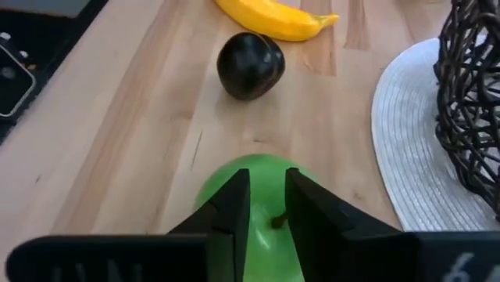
the banana at 271,19 distance along gripper axis:
8 inches
Own-frame vertical end effector shift toward the green apple at 271,263:
down
Image up/down needed from the gripper's centerline for the banana at 271,19:
up
